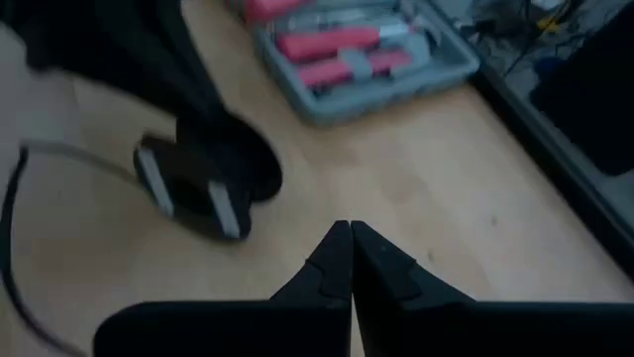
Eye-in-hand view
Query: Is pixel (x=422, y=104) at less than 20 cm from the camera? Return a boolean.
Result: false
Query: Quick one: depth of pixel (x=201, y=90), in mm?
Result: 152 mm
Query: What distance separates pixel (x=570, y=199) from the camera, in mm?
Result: 284 mm
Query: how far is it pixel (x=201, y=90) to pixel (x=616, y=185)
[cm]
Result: 215.6 cm
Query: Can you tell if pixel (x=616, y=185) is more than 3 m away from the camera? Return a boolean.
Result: false
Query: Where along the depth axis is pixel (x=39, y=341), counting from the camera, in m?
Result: 0.146 m
